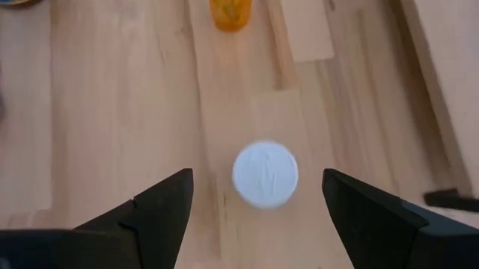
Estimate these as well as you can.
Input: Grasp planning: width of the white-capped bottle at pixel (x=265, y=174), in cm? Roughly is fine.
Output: Roughly 4 cm
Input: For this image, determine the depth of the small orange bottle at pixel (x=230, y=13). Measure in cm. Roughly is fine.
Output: Roughly 21 cm
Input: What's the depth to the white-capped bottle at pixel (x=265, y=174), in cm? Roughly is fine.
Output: Roughly 14 cm
